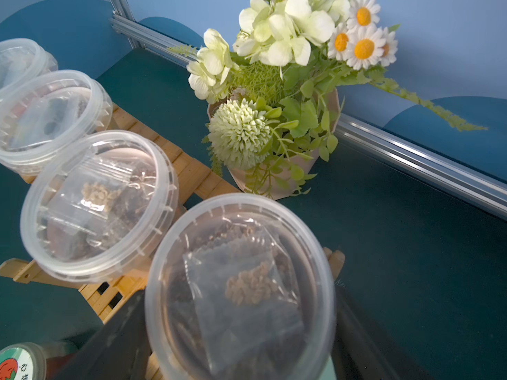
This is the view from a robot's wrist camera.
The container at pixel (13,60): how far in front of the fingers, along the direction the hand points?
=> Around 13.0 cm forward.
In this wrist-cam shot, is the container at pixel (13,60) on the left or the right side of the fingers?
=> Left, I think.
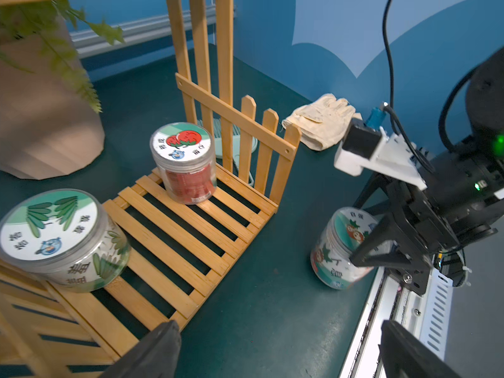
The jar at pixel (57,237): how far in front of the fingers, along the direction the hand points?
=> Around 10.4 cm forward.
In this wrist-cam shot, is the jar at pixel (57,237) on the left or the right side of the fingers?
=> Left, I think.
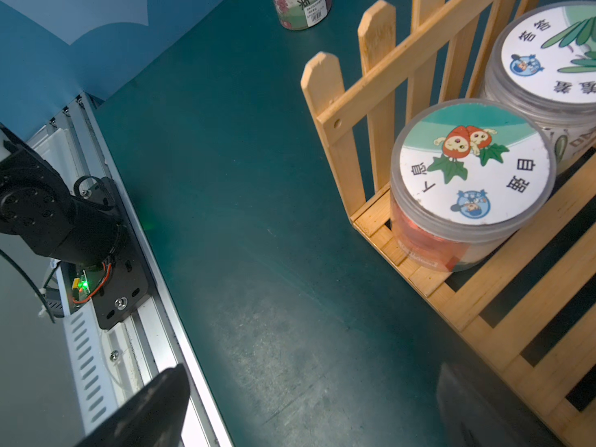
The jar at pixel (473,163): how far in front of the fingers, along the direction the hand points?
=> Around 9.4 cm forward.
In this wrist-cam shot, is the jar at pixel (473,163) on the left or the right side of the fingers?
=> Right, I think.
